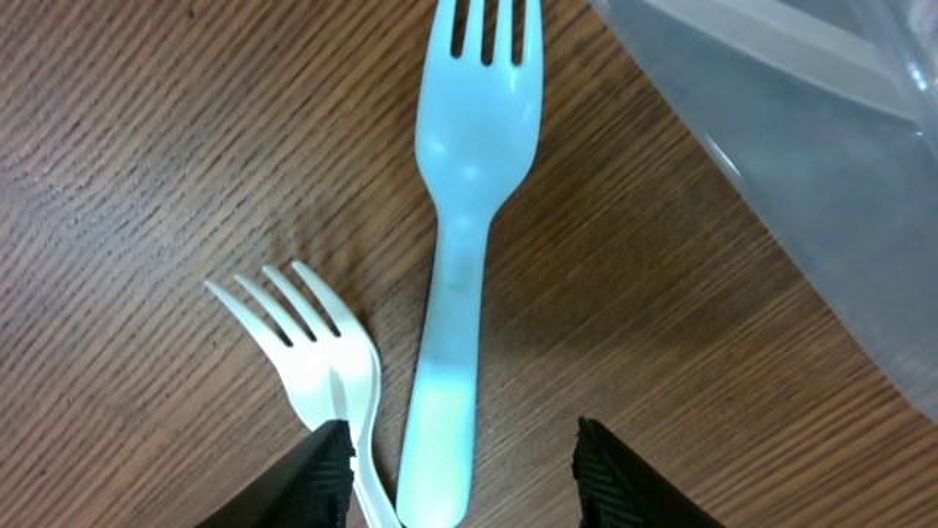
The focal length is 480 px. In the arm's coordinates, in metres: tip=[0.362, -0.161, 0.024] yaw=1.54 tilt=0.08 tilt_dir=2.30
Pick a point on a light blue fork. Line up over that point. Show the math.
Light blue fork: at (479, 100)
Going straight down, the gripper lands at: (459, 343)
Error right in the image ≈ 0.004 m
Error up in the image ≈ 0.062 m
Image right, in the arm's axes = (cos(yaw), sin(yaw)) = (cos(1.54), sin(1.54)) = (0.031, 1.000)
Image up, in the arm's axes = (-sin(yaw), cos(yaw)) = (-1.000, 0.031)
Move = error right × image right + error up × image up = 0.004 × (0.031, 1.000) + 0.062 × (-1.000, 0.031) = (-0.062, 0.006) m
New position = tip + move = (0.362, -0.161) + (-0.062, 0.006) = (0.300, -0.155) m
Distance to move = √((-0.062)² + 0.006²) = 0.062 m
Already lined up (within 0.02 m)? 0.062 ≥ 0.02, so no
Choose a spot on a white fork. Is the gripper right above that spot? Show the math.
White fork: at (327, 367)
Going straight down, the gripper lands at: (459, 343)
Error right in the image ≈ -0.035 m
Error up in the image ≈ -0.006 m
Image right, in the arm's axes = (cos(yaw), sin(yaw)) = (cos(1.54), sin(1.54)) = (0.031, 1.000)
Image up, in the arm's axes = (-sin(yaw), cos(yaw)) = (-1.000, 0.031)
Move = error right × image right + error up × image up = -0.035 × (0.031, 1.000) + (-0.006) × (-1.000, 0.031) = (0.005, -0.035) m
New position = tip + move = (0.362, -0.161) + (0.005, -0.035) = (0.367, -0.196) m
Distance to move = √(0.005² + (-0.035)²) = 0.035 m
Lined up (within 0.02 m)? 0.035 ≥ 0.02, so no
